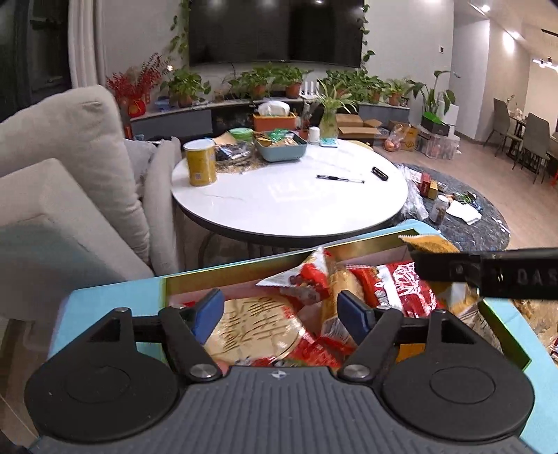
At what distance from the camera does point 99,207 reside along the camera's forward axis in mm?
312

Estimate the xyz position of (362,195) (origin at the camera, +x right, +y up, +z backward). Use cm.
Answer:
(22.2, 10.4, -66.5)

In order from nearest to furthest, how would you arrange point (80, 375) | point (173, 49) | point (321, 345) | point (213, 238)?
point (80, 375) < point (321, 345) < point (213, 238) < point (173, 49)

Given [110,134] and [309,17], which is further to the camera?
[309,17]

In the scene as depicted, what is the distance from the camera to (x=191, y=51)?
5.370 feet

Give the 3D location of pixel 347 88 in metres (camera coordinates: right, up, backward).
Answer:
(0.626, 1.325, -2.058)

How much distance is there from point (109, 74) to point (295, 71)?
1.568 metres

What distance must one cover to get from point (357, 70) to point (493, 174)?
189.3 cm

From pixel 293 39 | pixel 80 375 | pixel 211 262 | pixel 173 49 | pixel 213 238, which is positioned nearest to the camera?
pixel 80 375

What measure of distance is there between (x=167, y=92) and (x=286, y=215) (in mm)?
1840

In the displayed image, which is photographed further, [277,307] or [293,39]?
[293,39]

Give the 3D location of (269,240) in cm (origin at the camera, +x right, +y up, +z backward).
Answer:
(-1.9, -1.2, -53.0)

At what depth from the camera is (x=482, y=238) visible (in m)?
0.654

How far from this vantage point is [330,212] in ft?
1.940

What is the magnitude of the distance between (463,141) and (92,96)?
4.338 metres

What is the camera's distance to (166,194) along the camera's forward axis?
0.618 metres

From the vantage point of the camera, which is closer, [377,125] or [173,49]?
[173,49]

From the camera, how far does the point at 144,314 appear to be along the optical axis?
250 millimetres

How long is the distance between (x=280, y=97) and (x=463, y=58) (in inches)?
117.54

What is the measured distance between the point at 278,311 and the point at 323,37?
245.3 cm

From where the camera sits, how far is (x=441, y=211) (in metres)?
0.688

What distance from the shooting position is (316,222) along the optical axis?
0.559m

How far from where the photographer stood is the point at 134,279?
0.407 metres
